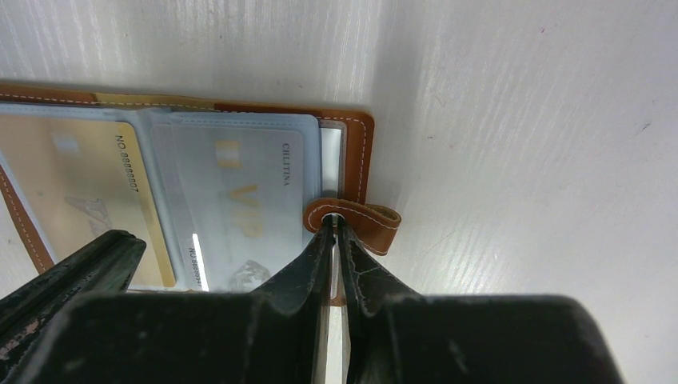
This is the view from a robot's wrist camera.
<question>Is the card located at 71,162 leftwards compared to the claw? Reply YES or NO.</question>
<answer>YES</answer>
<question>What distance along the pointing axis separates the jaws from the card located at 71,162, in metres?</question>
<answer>approximately 0.013 m</answer>
